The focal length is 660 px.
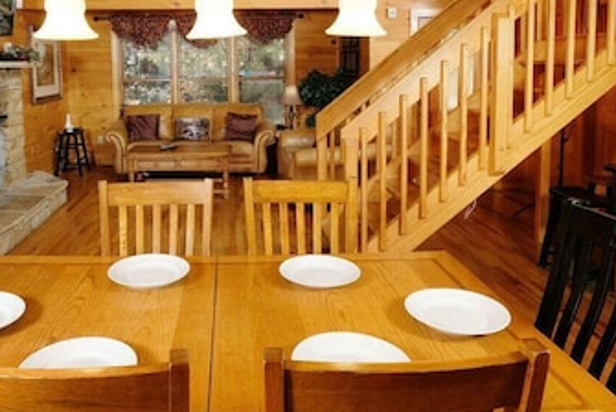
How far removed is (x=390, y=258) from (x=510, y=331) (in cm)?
60

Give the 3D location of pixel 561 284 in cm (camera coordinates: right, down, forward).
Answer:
(70, 21, 200)

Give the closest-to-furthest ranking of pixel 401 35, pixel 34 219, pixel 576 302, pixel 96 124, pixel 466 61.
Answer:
pixel 576 302 < pixel 466 61 < pixel 34 219 < pixel 401 35 < pixel 96 124

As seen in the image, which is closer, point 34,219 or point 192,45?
point 34,219

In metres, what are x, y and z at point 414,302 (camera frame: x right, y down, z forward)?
(0.27, 0.25, 1.81)

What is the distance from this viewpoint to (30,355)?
55.6 inches

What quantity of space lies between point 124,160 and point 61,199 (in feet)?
3.95

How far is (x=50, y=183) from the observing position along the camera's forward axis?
6254 millimetres

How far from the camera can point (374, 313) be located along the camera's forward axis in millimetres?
1790

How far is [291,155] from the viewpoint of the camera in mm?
6238

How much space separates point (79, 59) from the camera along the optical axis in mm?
8375

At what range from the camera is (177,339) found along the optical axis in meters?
1.57

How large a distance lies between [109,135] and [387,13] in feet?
10.7

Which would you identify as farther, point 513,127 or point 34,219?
point 34,219

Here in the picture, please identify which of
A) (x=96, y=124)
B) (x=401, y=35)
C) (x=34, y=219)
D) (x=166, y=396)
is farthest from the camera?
(x=96, y=124)

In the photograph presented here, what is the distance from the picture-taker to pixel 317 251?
94.5 inches

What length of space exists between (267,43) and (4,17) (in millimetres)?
4191

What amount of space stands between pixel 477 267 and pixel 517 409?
3668mm

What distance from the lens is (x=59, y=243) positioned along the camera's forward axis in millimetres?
4953

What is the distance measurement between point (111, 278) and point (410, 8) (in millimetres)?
5489

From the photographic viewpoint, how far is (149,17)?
8352 millimetres

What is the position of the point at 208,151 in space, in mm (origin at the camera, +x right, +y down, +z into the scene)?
(-1120, -609, 7308)

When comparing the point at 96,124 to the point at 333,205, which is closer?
the point at 333,205
